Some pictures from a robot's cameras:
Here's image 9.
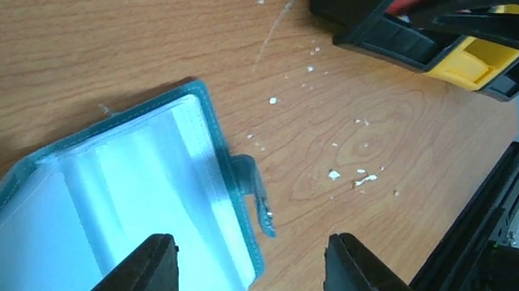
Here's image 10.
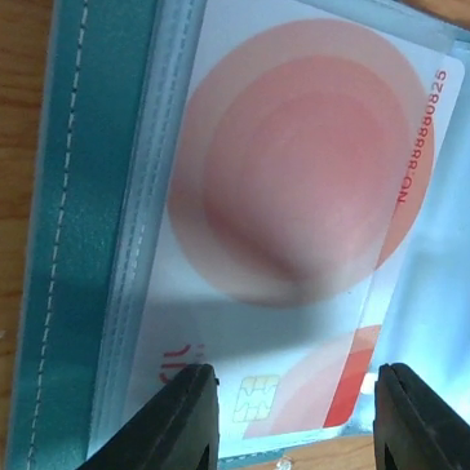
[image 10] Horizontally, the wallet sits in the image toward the right.
